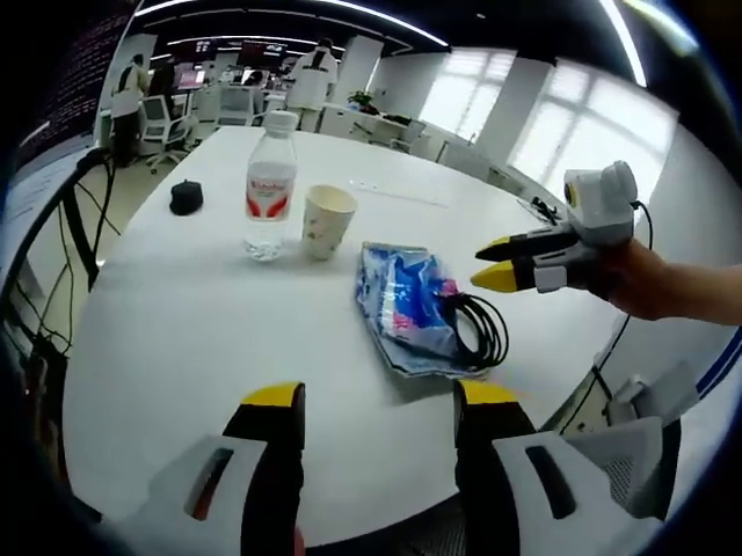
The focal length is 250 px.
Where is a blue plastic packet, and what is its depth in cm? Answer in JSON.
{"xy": [406, 311], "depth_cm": 27.4}
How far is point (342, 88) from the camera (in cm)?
436.4
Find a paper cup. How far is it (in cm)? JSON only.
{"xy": [326, 220], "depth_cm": 27.6}
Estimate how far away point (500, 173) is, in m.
2.286
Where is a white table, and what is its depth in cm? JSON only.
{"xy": [186, 336], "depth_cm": 17.6}
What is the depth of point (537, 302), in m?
0.449
